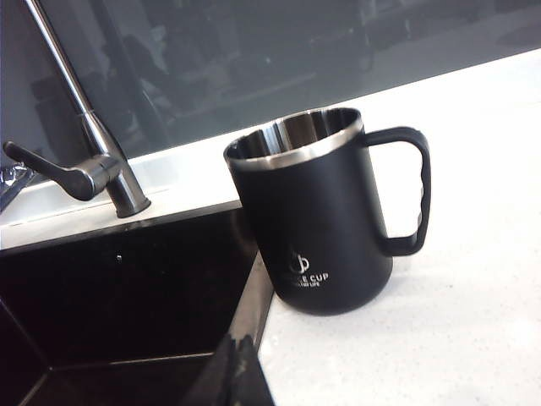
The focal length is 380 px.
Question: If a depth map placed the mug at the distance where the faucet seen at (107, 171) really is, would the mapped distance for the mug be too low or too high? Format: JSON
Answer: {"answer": "too high"}

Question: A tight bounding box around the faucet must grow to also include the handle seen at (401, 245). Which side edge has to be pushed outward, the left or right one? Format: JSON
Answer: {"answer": "right"}

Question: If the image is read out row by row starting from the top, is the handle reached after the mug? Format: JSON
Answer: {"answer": "yes"}

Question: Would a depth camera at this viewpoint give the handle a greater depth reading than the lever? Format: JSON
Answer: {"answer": "no"}

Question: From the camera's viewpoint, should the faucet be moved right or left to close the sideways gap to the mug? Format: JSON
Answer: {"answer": "right"}

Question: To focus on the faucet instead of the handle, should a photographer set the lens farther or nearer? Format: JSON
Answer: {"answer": "farther"}

